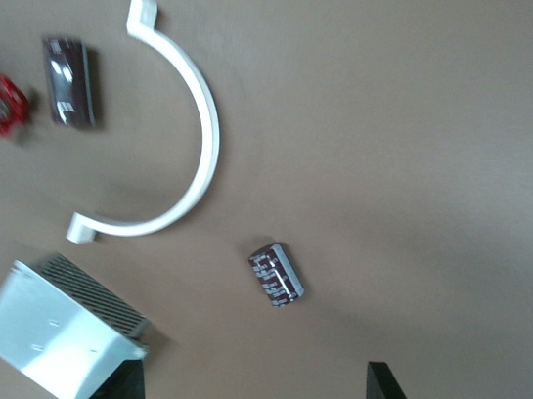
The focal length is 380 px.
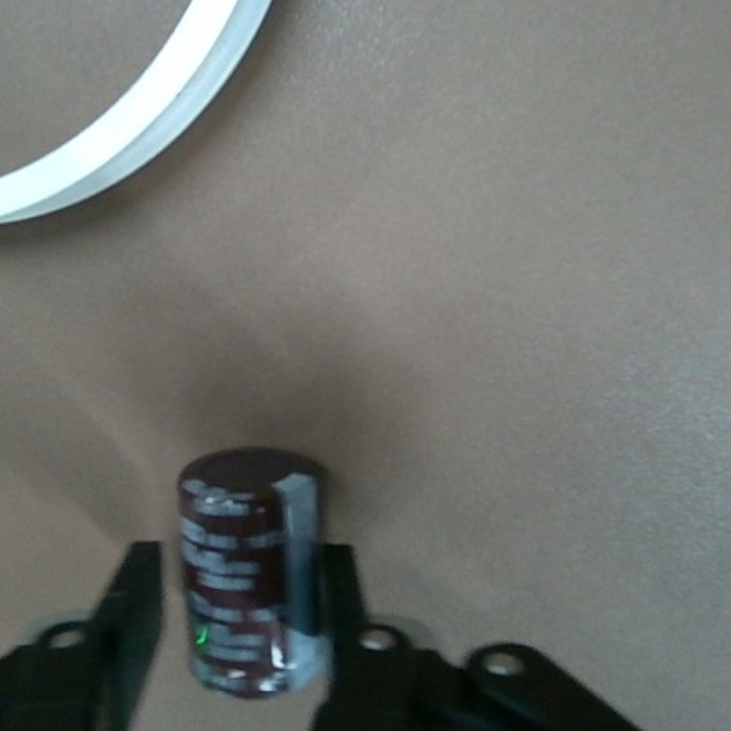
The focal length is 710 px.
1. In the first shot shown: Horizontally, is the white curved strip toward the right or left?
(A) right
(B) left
(B)
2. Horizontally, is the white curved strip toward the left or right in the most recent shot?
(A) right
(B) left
(B)
